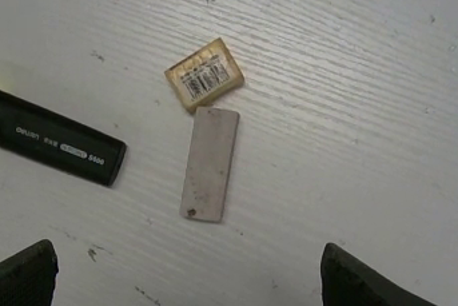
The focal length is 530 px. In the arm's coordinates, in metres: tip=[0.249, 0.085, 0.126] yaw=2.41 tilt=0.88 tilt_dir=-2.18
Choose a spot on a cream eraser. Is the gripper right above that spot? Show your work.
Cream eraser: at (210, 74)
Going straight down, the gripper lands at: (227, 226)
Offset right in the picture ≈ -0.008 m
Offset up in the picture ≈ 0.073 m
Picture right, in the arm's axes = (cos(yaw), sin(yaw)) = (cos(2.41), sin(2.41)) = (-0.744, 0.668)
Picture up, in the arm's axes = (-sin(yaw), cos(yaw)) = (-0.668, -0.744)
Move = offset right * picture right + offset up * picture up = -0.008 * (-0.744, 0.668) + 0.073 * (-0.668, -0.744) = (-0.043, -0.060) m
Target = tip + move = (0.249, 0.085) + (-0.043, -0.060) = (0.206, 0.025) m
Length of the move = sqrt((-0.043)^2 + (-0.060)^2) = 0.074 m
Lined up (within 0.02 m)? 0.074 >= 0.02, so no
